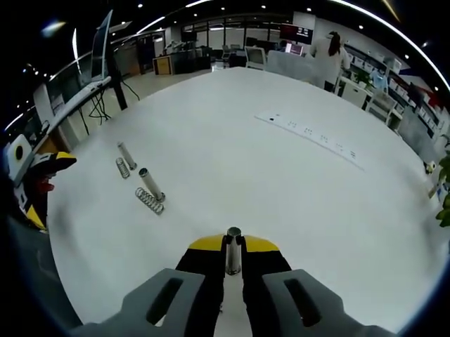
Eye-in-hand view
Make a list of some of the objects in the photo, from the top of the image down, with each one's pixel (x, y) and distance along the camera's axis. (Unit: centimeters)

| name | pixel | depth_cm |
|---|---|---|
| white office chair | [226, 53] | 424.9 |
| white office chair | [256, 57] | 184.4 |
| wooden cabinet | [162, 66] | 374.2 |
| metal spring | [124, 170] | 21.8 |
| metal spring | [142, 194] | 19.0 |

